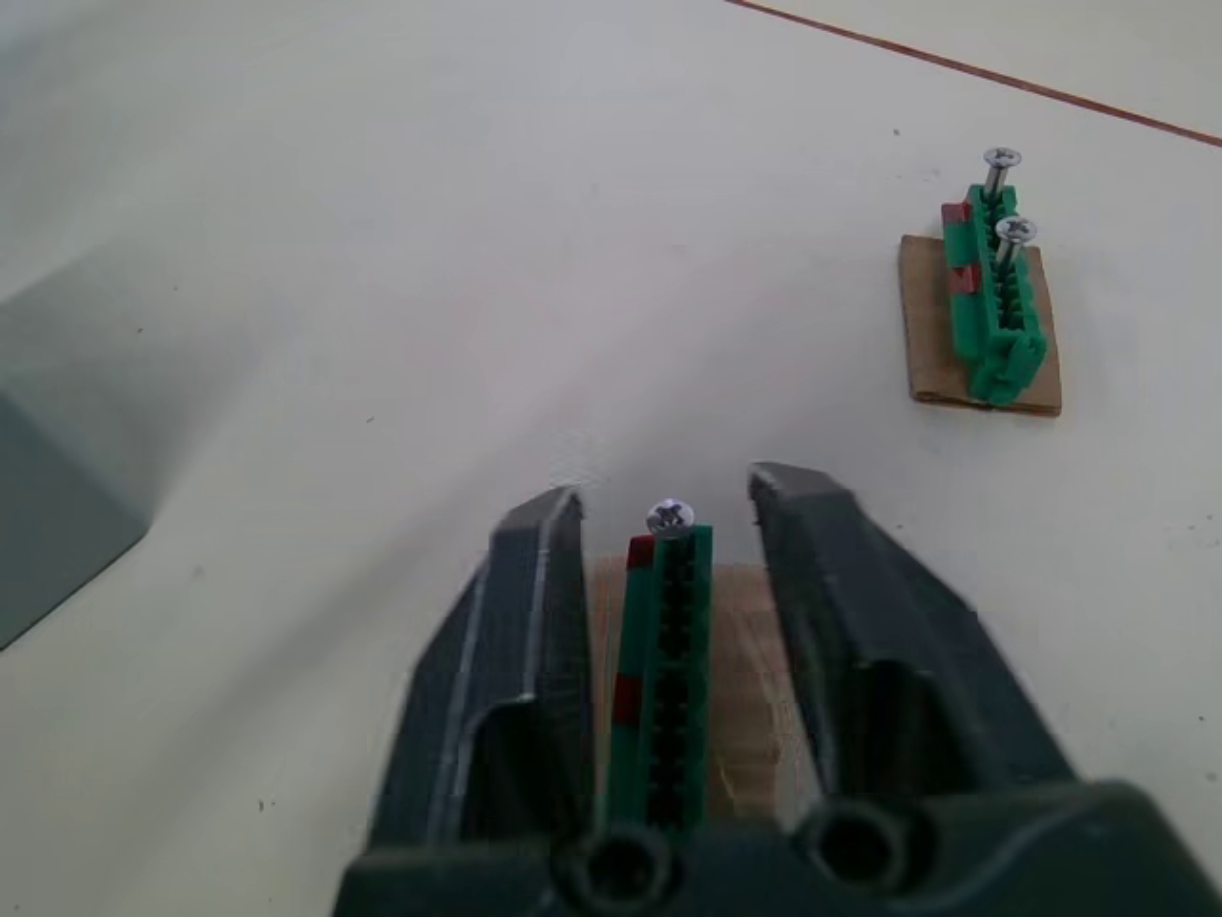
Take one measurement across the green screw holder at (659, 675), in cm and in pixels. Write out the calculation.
Real size ≈ 1.2 cm
Opposite edges: (617, 673), (709, 678)
Apparent size = sqrt((709 - 617)^2 + (678 - 673)^2) = 92 px
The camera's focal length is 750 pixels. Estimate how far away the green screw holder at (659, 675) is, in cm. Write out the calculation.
Depth = focal length * real size / apparent size = 750 * 1.2 / 92 = 9.8 cm
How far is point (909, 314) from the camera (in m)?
0.146
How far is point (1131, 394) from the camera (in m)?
0.135
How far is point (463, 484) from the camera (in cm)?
13.3
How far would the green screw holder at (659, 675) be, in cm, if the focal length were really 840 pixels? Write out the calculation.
Depth = focal length * real size / apparent size = 840 * 1.2 / 92 = 11.0 cm
